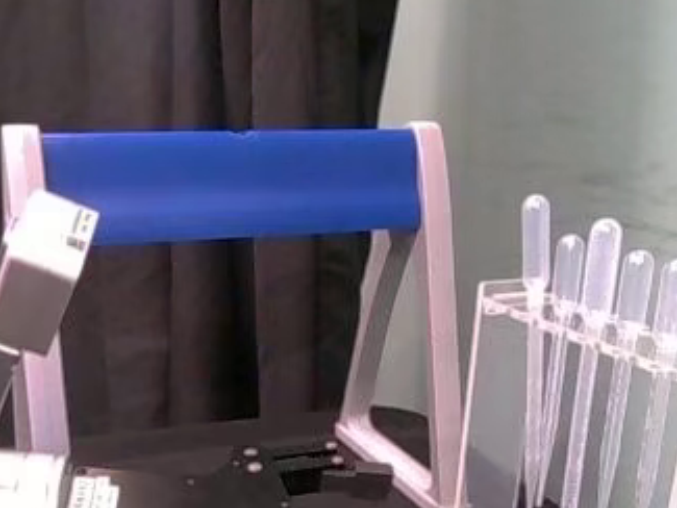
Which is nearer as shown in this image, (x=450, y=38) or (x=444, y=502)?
(x=444, y=502)

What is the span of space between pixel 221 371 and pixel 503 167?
457mm

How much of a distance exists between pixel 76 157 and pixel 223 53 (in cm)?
52.9

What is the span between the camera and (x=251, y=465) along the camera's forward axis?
36.9 centimetres

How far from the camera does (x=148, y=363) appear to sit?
1072 millimetres

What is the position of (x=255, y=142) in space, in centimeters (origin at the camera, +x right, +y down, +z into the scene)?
(-5.5, -7.1, 53.8)

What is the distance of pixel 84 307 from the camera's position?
1.094 m

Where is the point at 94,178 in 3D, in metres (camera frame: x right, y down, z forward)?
(-0.147, -0.046, 0.489)

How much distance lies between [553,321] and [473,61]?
0.787m

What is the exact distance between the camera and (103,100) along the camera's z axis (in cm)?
109.0

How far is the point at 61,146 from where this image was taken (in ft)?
1.580

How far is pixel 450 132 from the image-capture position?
1.246 meters

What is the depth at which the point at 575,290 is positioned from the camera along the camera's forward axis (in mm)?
457

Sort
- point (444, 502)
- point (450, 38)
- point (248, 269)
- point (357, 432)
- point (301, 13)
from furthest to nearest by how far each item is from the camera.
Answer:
point (450, 38), point (248, 269), point (301, 13), point (357, 432), point (444, 502)

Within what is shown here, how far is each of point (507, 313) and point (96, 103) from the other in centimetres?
77.8

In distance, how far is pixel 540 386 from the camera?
1.639ft

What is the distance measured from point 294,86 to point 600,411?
1.683 ft

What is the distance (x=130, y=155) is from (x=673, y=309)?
309 mm

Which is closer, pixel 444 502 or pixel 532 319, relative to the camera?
pixel 532 319

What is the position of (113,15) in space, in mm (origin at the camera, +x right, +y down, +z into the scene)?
(-292, -307, 1071)

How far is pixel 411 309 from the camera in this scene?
0.751m

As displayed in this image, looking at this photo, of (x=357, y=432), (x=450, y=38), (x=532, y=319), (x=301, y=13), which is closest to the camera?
(x=532, y=319)

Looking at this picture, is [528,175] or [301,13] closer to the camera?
[301,13]
